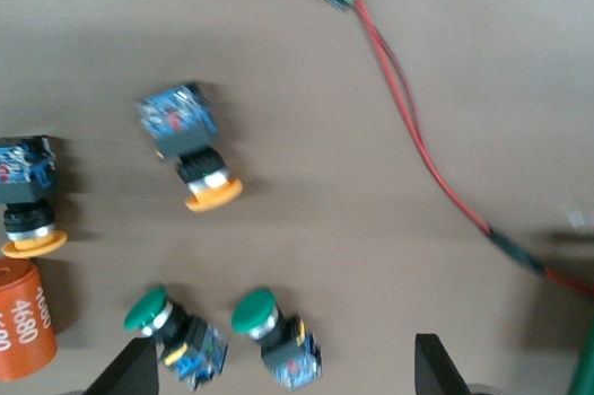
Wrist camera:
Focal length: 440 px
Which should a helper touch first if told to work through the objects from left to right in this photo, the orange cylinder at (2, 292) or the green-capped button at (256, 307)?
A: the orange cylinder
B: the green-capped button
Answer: A
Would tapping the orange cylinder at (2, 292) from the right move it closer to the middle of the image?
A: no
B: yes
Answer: A
